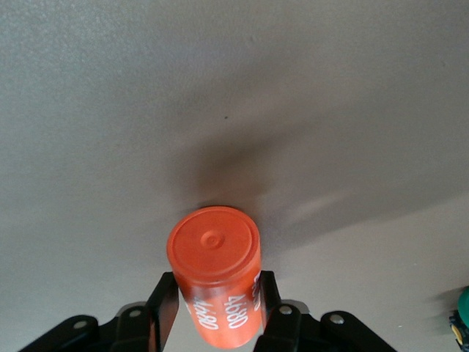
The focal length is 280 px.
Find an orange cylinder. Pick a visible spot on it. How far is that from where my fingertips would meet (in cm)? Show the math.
Where the fingertips would meet: pixel (218, 286), depth ≈ 16.4 cm
Orange cylinder: pixel (218, 273), depth ≈ 12.5 cm
Ahead = object depth − fingertip depth = 12.5 − 16.4 = -3.9 cm
Right of the fingertips ≈ 0.2 cm
Down from the fingertips ≈ -2.1 cm
Straight-line distance = √(ahead² + right² + down²) = √((-3.9)² + 0.2² + (-2.1)²) = 4.4 cm
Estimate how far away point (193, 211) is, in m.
0.148
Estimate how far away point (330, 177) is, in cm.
14.0
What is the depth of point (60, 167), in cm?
13.8
